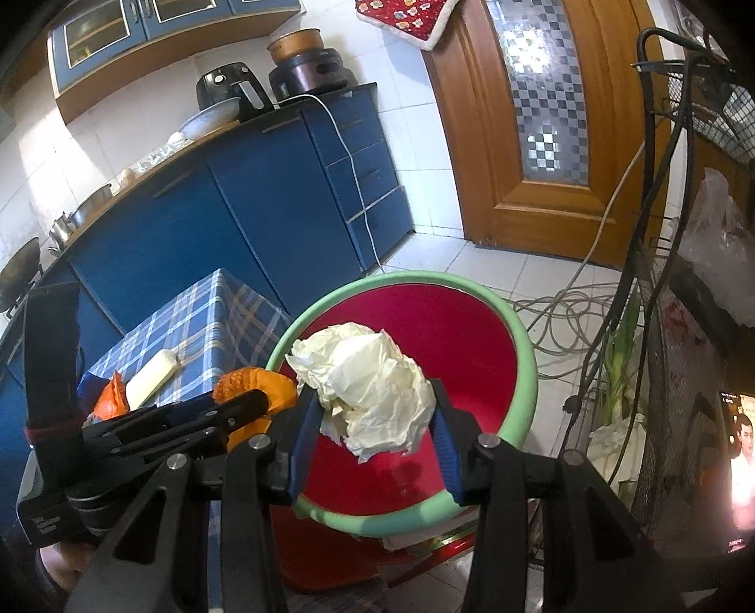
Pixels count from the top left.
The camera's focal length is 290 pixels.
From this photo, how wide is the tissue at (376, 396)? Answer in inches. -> Around 1.6in across.
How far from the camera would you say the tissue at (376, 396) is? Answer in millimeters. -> The depth is 101mm.
